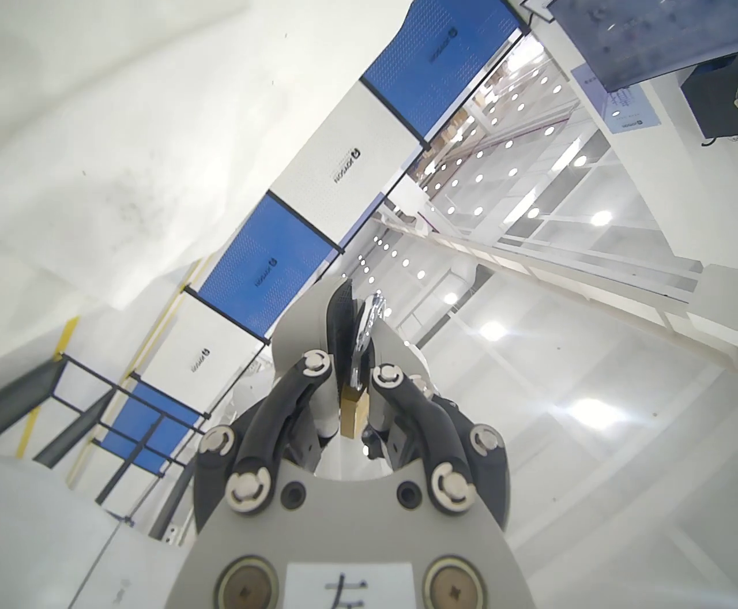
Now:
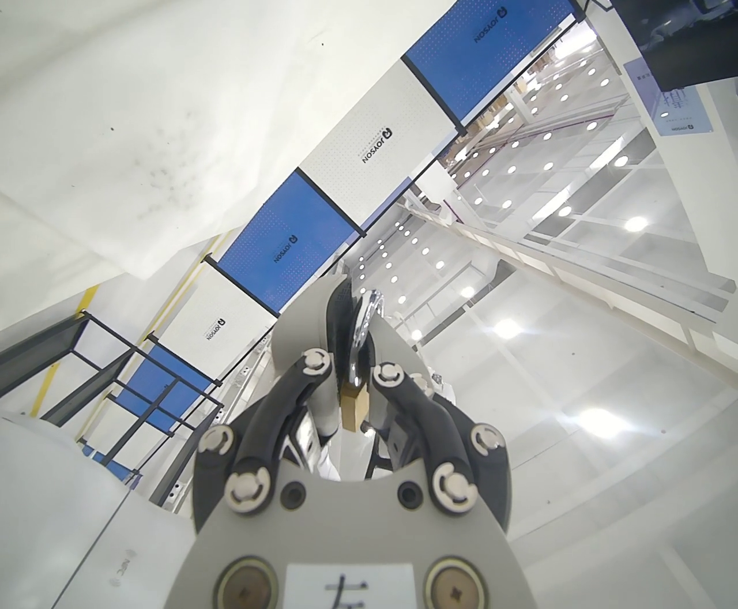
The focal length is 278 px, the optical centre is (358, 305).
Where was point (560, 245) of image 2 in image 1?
[532, 245]
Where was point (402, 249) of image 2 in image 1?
[382, 263]
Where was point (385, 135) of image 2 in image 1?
[354, 155]
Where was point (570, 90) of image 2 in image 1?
[526, 99]
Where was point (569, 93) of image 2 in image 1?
[525, 102]
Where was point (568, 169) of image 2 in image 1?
[532, 173]
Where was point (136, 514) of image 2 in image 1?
[129, 545]
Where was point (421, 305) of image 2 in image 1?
[407, 315]
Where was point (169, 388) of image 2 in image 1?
[155, 425]
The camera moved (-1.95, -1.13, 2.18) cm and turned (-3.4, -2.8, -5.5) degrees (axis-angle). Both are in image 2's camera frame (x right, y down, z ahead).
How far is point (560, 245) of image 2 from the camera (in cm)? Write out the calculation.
Same point in image 1: (532, 245)
Lens distortion: small
Without the rotation = (532, 245) rotated by (3.4, 2.8, 5.5) degrees = (560, 244)
Parallax in y = 244 - 245 = -1 px, too small to triangulate
Depth by eye ≈ 788.6 cm
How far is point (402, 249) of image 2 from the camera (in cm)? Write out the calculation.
Same point in image 1: (382, 263)
Lens distortion: small
Without the rotation = (382, 263) rotated by (3.4, 2.8, 5.5) degrees = (401, 249)
Parallax in x = 401 - 402 = -1 px, too small to triangulate
Depth by eye ≈ 1230.9 cm
